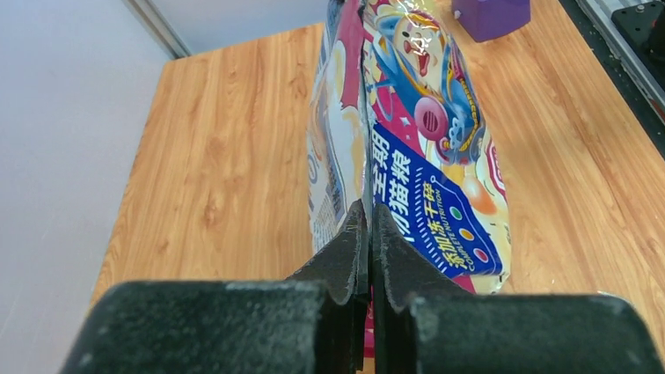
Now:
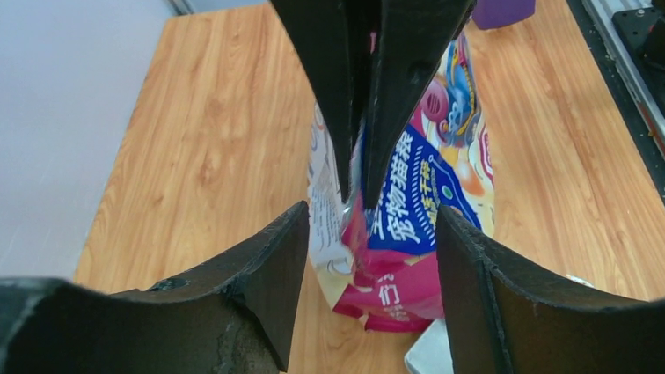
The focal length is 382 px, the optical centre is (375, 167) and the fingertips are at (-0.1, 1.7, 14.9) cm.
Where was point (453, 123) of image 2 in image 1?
[455, 140]
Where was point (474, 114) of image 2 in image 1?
[478, 128]
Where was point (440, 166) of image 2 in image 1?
[444, 186]
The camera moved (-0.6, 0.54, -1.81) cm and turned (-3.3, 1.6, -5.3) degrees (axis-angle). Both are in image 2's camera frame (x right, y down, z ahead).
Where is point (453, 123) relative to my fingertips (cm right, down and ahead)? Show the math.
In image 1: (455, 140)
Lens distortion: small
With the camera's turn undone = (455, 140) rotated by (3.3, -1.6, 5.3) degrees = (447, 125)
Parallax in x = 447 - 453 = -6 px, too small to triangulate
Estimated depth ≈ 31.2 cm
Right of the camera = (x - centre x) × depth / focal length = (453 - 375) × 31.2 / 382 = 6.4 cm
Down from the camera = (y - centre y) × depth / focal length = (123 - 167) × 31.2 / 382 = -3.6 cm
Offset = (right, down, depth) - fingertips = (6.4, -3.6, 31.2) - (-0.1, 1.7, 14.9) = (6.5, -5.3, 16.3) cm
Is that point where the fingertips would close? no
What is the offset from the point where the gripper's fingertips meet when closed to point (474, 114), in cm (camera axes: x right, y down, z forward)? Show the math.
In image 1: (478, 128)
Lens distortion: small
With the camera's turn undone = (478, 128) rotated by (3.3, -1.6, 5.3) degrees = (471, 115)
Parallax in x = 471 - 474 = -3 px, too small to triangulate
Estimated depth ≈ 34.4 cm
Right of the camera = (x - centre x) × depth / focal length = (474 - 375) × 34.4 / 382 = 8.9 cm
Down from the camera = (y - centre y) × depth / focal length = (114 - 167) × 34.4 / 382 = -4.8 cm
Offset = (right, down, depth) - fingertips = (8.9, -4.8, 34.4) - (-0.1, 1.7, 14.9) = (9.0, -6.5, 19.5) cm
Is that point where the fingertips would close? no
